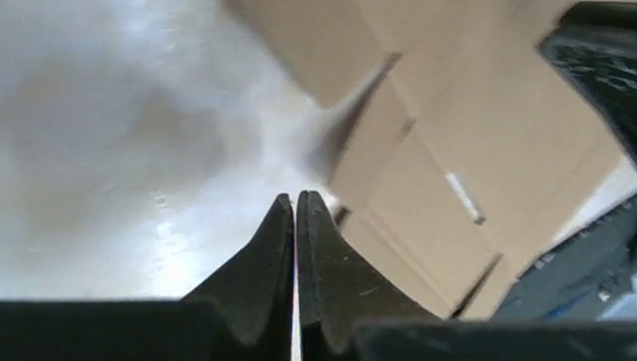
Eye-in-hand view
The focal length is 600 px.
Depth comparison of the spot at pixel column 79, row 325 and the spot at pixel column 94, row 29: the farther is the spot at pixel column 94, row 29.
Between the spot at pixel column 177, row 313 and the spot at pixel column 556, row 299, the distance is 39.8 centimetres.
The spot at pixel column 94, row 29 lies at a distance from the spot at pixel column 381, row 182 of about 11.9 centimetres.
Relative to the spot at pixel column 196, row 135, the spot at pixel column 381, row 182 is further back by 6.2 centimetres.
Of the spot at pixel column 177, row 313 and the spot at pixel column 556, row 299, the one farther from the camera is the spot at pixel column 556, row 299.
